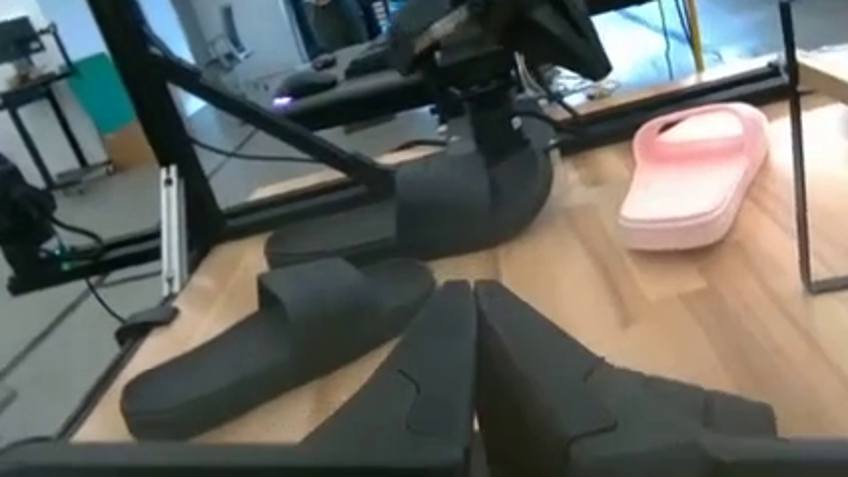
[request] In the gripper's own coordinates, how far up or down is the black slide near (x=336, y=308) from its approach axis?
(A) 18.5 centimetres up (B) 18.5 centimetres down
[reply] (B) 18.5 centimetres down
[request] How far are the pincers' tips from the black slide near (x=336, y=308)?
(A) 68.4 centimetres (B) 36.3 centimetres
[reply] (B) 36.3 centimetres
